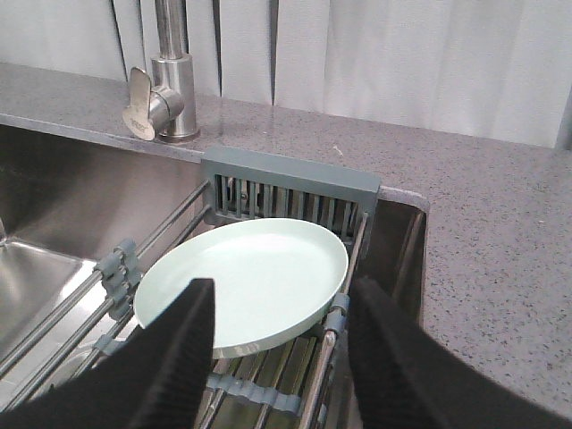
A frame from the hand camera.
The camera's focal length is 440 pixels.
Q1. How far off is the surface at <555, 16> from whoever took this picture? Roughly is fine.
A1. About 48 cm from the camera.

Q2. Could you figure out which of the surface at <194, 377> and the surface at <140, 230> is farther away?
A2. The surface at <140, 230>, by depth.

Q3. Estimate how far from the lens the surface at <115, 330> is. Roughly is fine.
A3. 35 cm from the camera.

Q4. whats closer to the camera the surface at <486, 239> or the surface at <294, 194>
A4. The surface at <486, 239>, it seems.

Q5. What's the depth to the surface at <466, 152>? Roughly is fine.
A5. That's 52 cm.

